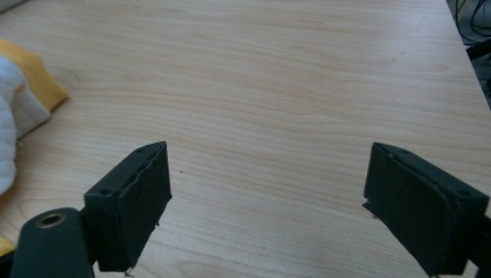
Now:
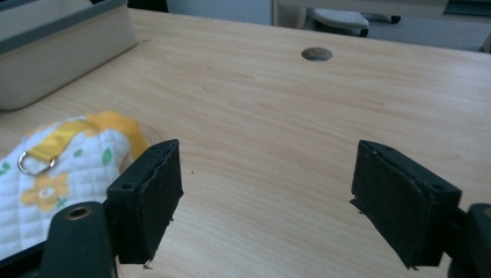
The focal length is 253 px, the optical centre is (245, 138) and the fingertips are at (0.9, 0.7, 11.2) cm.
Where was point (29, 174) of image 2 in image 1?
out of view
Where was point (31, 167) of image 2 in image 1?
out of view
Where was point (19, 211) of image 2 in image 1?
out of view
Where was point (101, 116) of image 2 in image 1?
out of view
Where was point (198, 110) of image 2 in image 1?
[122, 47]
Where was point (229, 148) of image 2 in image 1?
[159, 78]
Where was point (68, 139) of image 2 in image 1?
out of view
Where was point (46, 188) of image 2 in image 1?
out of view
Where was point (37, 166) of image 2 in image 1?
out of view
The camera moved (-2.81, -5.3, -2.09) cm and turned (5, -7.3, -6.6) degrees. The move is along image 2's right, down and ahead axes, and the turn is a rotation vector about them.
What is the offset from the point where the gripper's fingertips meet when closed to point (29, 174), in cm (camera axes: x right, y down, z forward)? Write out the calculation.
Match in image 1: out of view, so can't triangulate
Depth ≈ 18.4 cm
Right of the camera ≈ -15.9 cm
Down from the camera ≈ 2.6 cm
Offset = (right, down, depth) - fingertips = (-15.9, 2.6, 18.4) - (0.9, 0.7, 11.2) = (-16.8, 1.9, 7.2) cm
Between the fingers? no
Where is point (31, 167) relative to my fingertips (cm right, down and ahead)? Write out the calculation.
Match in image 1: out of view, so can't triangulate
Depth ≈ 18.7 cm
Right of the camera ≈ -16.0 cm
Down from the camera ≈ 2.1 cm
Offset = (right, down, depth) - fingertips = (-16.0, 2.1, 18.7) - (0.9, 0.7, 11.2) = (-16.9, 1.4, 7.5) cm
Between the fingers? no
